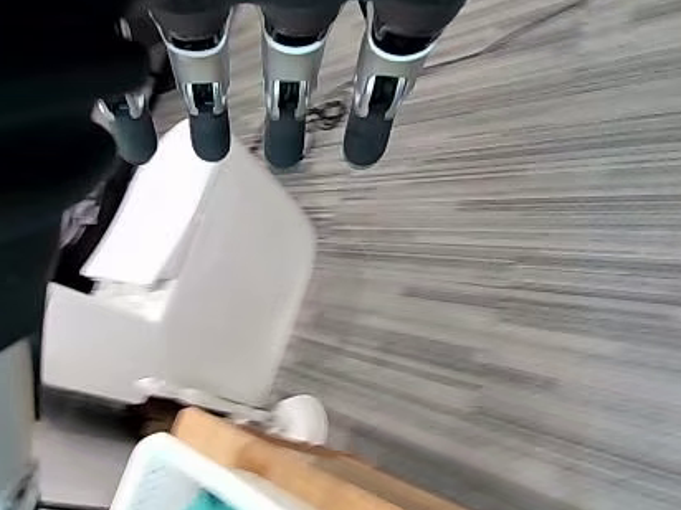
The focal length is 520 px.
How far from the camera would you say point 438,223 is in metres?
1.086

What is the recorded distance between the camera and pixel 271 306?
1171 mm

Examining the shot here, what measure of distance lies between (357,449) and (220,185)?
1.910ft

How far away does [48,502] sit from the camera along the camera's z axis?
1.813 ft

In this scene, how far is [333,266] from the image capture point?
3.927ft

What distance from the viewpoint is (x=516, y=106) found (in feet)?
3.600

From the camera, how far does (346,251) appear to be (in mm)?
1196

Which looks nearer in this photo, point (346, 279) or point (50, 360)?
point (50, 360)

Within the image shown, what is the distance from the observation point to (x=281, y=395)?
3.713 ft

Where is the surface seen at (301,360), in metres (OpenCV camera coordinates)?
(-0.084, 0.233, 1.137)

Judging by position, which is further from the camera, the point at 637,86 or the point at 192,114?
the point at 637,86

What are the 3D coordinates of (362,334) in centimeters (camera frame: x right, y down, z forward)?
(4.4, 16.1, 107.3)

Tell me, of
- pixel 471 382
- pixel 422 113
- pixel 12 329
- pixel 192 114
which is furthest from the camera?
pixel 422 113

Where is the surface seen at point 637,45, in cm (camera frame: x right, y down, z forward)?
(49.4, -35.5, 101.1)

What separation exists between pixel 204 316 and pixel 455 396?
1.603 feet

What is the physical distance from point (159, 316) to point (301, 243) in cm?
41.8

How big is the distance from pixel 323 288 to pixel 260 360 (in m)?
0.217

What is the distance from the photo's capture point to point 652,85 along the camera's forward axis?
3.168ft

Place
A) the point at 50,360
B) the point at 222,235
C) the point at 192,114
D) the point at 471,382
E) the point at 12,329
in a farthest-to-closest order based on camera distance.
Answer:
the point at 222,235
the point at 471,382
the point at 50,360
the point at 192,114
the point at 12,329

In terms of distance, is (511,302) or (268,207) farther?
(268,207)

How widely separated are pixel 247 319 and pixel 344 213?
0.342m

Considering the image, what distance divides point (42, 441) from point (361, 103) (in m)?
0.819

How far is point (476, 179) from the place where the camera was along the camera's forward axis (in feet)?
3.541
